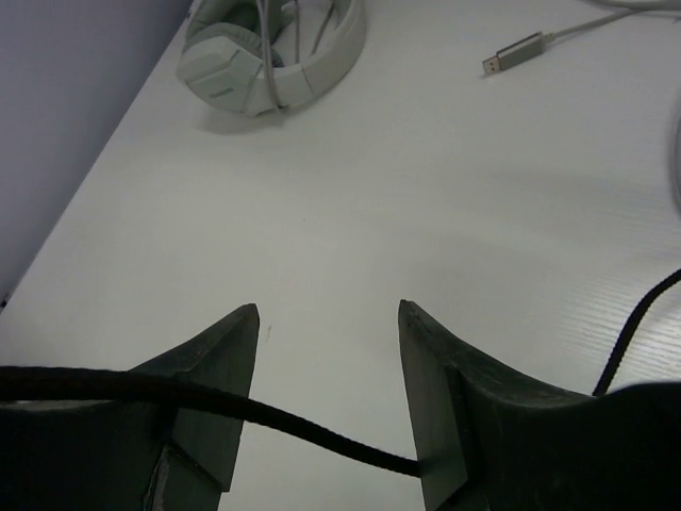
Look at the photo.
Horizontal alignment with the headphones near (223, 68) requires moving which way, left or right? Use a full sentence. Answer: The headphones near (223, 68) is positioned to the gripper's left.
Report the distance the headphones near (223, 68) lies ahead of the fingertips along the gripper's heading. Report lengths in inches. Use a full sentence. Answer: In the gripper's forward direction, the gap from the tips to the headphones near (223, 68) measures 12.4 inches.
